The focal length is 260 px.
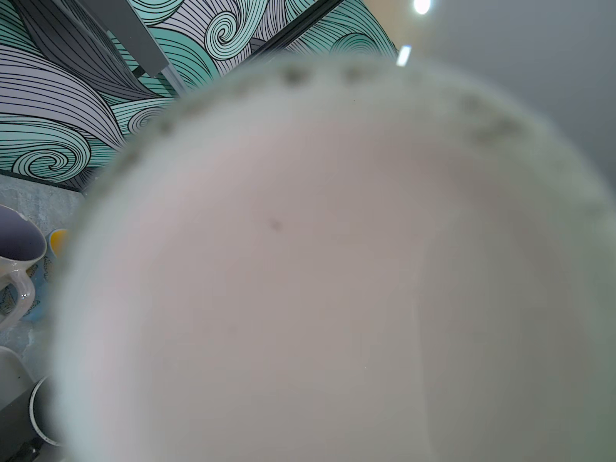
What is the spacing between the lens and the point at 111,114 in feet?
1.889

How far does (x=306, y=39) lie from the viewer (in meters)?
0.771

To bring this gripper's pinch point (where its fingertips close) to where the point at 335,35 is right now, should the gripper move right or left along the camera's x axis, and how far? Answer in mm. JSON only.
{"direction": "right", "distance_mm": 86}

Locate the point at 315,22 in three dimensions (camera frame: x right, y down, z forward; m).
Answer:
(0.017, -0.557, 0.765)

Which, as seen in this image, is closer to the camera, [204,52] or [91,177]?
[204,52]

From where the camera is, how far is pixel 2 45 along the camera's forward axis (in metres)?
0.359

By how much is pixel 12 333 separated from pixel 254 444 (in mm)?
452

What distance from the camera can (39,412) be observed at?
22.2 centimetres

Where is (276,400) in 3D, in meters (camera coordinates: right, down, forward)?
(-0.010, 0.048, 0.076)

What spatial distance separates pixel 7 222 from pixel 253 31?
653mm

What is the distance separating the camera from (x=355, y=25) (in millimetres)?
783

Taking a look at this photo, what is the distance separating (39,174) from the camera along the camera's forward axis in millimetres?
558

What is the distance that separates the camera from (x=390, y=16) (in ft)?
2.891

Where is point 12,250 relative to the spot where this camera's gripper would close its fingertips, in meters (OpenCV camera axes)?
(-0.392, -0.030, 0.220)

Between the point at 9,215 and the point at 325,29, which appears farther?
the point at 325,29

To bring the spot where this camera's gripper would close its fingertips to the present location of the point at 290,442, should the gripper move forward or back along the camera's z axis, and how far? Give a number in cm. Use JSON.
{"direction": "back", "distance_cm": 3.0}

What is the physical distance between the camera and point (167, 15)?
495mm

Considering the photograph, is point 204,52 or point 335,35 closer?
point 204,52

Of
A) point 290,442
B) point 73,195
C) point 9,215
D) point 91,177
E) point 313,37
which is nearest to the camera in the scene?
point 290,442

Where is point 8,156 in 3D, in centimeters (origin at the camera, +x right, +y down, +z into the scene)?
(-61.9, -14.4, 47.9)

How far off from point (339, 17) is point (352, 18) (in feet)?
0.129

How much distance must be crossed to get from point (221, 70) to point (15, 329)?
2.243 ft

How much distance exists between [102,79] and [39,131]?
0.166 m

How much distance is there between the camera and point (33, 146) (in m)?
0.500

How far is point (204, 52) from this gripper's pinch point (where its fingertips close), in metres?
0.742

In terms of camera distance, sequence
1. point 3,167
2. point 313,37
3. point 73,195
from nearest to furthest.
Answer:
point 3,167
point 73,195
point 313,37

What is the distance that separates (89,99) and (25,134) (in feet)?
0.452
